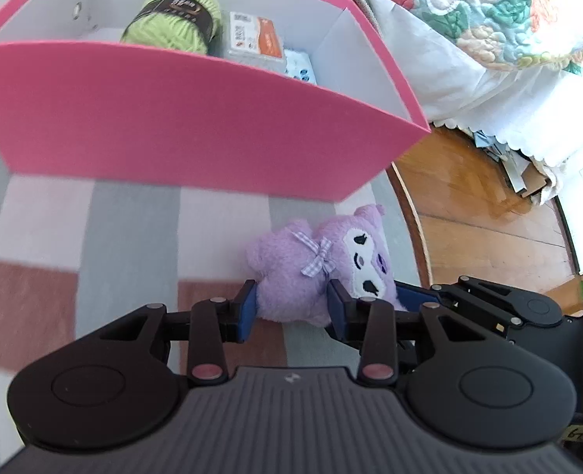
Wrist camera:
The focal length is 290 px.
The green yarn ball at pixel (175, 21) to the purple plush toy at pixel (307, 275), how far in metres? Answer in JSON.

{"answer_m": 0.19}

Is the separation between the green yarn ball at pixel (175, 21) and the camera under 0.3 metres? Answer in JSON.

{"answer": true}

is the pink box at pixel (194, 131) further away than 0.3 metres from cam
Answer in JSON.

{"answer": false}

closer to camera: the surface at (307, 22) or the orange-labelled pack at pixel (258, 39)? Answer in JSON.

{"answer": "orange-labelled pack at pixel (258, 39)"}

